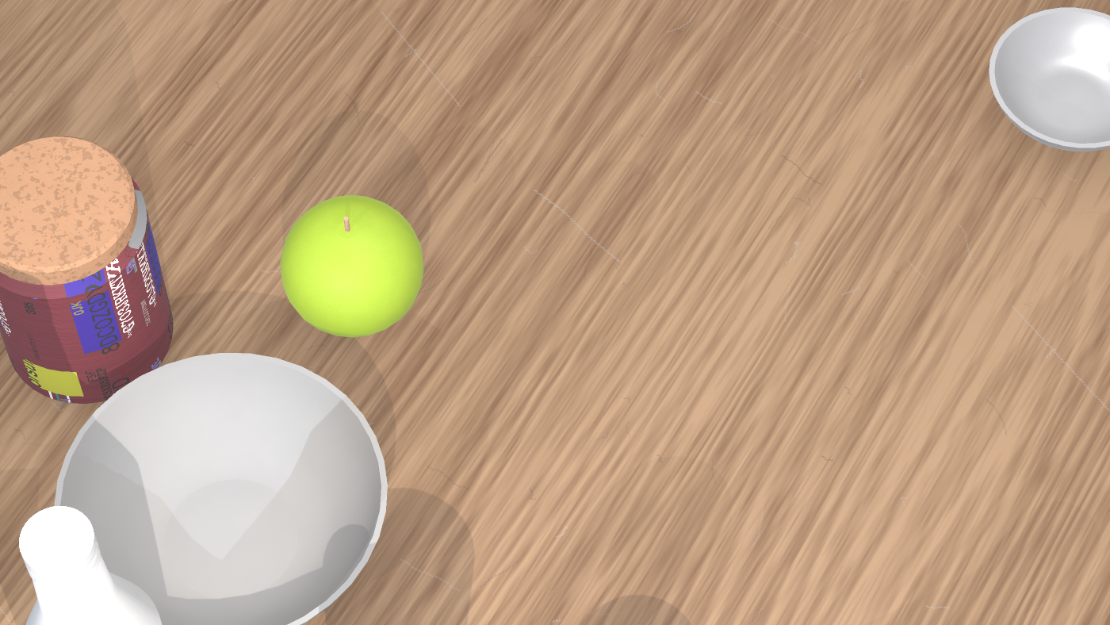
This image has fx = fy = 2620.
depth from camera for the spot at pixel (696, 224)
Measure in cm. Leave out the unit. 141
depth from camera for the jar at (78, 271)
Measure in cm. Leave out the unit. 125
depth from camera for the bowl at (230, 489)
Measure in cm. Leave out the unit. 132
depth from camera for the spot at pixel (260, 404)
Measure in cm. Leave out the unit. 132
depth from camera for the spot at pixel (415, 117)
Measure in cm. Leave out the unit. 145
